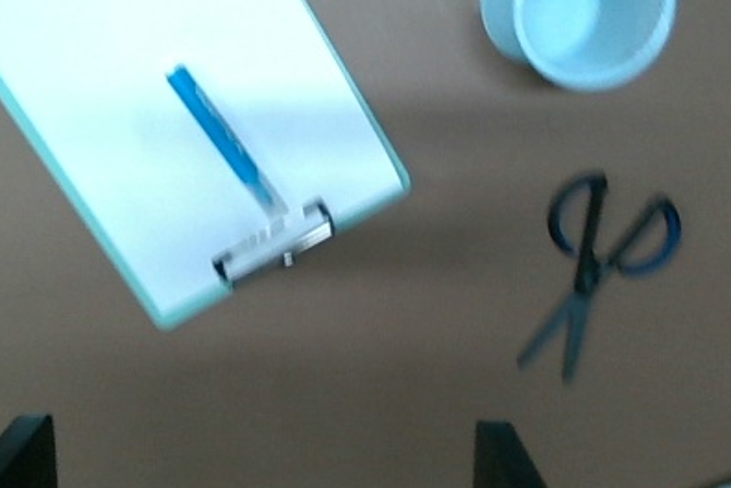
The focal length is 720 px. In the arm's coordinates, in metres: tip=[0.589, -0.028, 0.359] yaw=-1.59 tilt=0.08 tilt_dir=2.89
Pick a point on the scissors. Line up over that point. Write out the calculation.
Scissors: at (595, 267)
Where the gripper would land: (307, 163)
Offset right in the picture ≈ 0.213 m
Offset up in the picture ≈ -0.081 m
Picture right, in the arm's axes = (cos(yaw), sin(yaw)) = (cos(-1.59), sin(-1.59)) = (-0.019, -1.000)
Picture up, in the arm's axes = (-sin(yaw), cos(yaw)) = (1.000, -0.019)
Move = offset right · picture right + offset up · picture up = 0.213 · (-0.019, -1.000) + (-0.081) · (1.000, -0.019) = (-0.085, -0.211) m
Target = tip + move = (0.589, -0.028) + (-0.085, -0.211) = (0.504, -0.239) m
Length of the move = √((-0.085)² + (-0.211)²) = 0.227 m
Lined up already (within 0.02 m)? 0.227 ≥ 0.02, so no
